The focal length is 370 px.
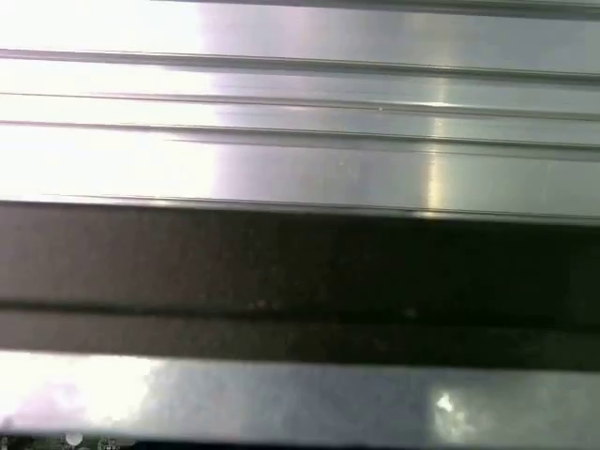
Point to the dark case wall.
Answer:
(300,272)

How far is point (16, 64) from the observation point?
0.654 ft
